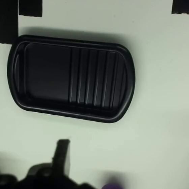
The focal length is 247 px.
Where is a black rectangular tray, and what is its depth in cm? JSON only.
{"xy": [47, 73], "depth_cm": 50.6}
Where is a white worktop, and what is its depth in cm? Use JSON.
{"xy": [156, 136], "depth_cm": 50.2}
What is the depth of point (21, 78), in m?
0.52
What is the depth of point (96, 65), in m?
0.48
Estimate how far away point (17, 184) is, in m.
0.11
